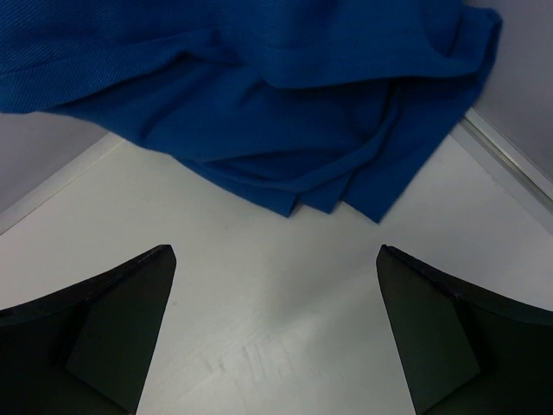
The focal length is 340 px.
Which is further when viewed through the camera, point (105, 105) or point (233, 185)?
point (233, 185)

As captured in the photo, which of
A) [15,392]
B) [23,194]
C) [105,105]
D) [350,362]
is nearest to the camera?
[15,392]

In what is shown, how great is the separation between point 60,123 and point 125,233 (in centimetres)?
12.4

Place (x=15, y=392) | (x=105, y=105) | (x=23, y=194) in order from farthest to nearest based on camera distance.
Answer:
1. (x=23, y=194)
2. (x=105, y=105)
3. (x=15, y=392)

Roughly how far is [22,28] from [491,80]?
33.0 centimetres

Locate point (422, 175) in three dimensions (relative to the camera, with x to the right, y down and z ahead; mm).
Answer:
(124, -26, 281)

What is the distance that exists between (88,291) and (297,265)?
0.662 ft

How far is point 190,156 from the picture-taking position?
0.247 meters

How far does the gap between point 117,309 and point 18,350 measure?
3.6 cm

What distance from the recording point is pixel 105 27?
186 mm

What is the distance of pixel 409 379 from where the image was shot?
0.374ft

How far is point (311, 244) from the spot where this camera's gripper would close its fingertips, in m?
0.137

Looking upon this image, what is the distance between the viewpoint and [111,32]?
0.189 metres

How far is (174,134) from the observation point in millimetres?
239

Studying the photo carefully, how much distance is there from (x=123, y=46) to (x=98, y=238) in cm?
18.9

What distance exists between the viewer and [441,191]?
0.275 m

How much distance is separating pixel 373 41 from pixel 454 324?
0.189 metres

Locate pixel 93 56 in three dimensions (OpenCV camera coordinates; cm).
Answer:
(-10.0, -8.3, 18.7)

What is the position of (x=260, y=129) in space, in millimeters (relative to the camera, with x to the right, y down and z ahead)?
(-9, -56, 247)

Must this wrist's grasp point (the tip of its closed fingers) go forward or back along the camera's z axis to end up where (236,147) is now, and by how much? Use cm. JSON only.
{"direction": "forward", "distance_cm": 9.6}

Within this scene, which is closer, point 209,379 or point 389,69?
point 389,69

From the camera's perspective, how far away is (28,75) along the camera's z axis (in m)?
0.174

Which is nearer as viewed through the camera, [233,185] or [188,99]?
[188,99]

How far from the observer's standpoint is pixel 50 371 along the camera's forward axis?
7.0 cm

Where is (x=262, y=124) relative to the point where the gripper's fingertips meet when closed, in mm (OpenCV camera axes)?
(-8, -80, 98)

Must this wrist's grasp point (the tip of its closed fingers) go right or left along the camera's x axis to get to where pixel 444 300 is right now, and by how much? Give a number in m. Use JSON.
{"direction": "right", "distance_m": 0.045}

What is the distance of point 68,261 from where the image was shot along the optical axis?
316 mm
